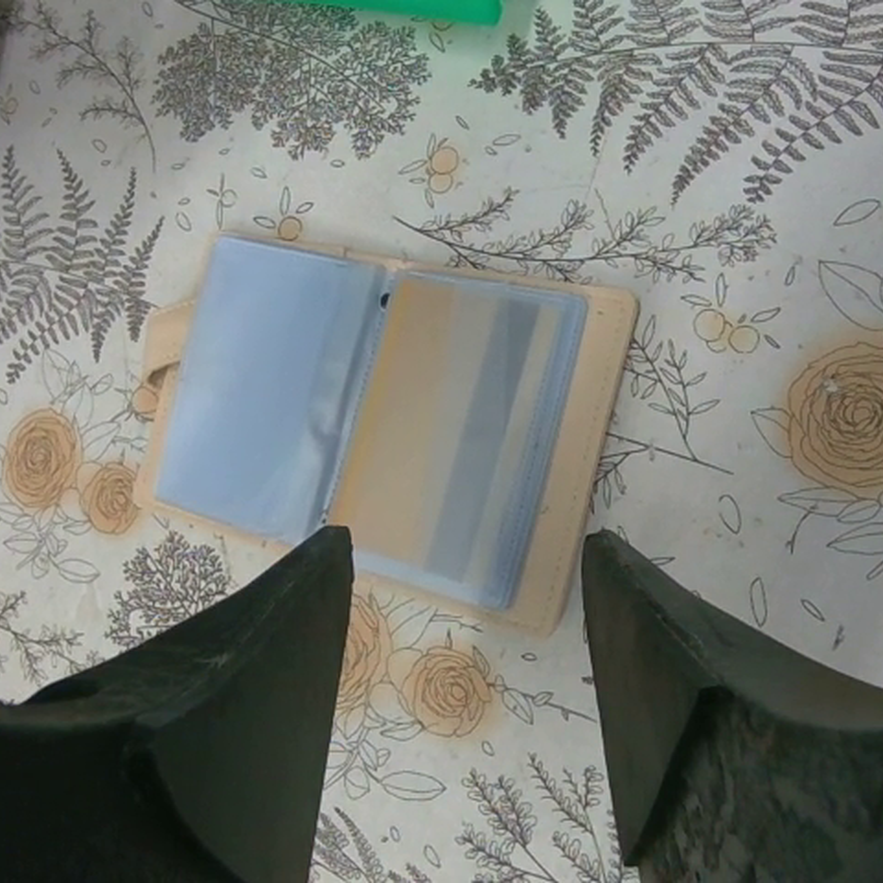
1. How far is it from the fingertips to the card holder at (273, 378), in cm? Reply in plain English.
Measured at the fingertips, my distance to the card holder at (273, 378) is 13.6 cm.
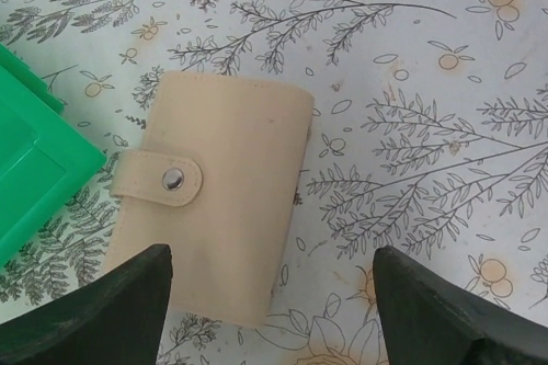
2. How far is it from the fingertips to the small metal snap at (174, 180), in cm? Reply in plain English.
Measured at the fingertips, my distance to the small metal snap at (174, 180) is 7.3 cm.
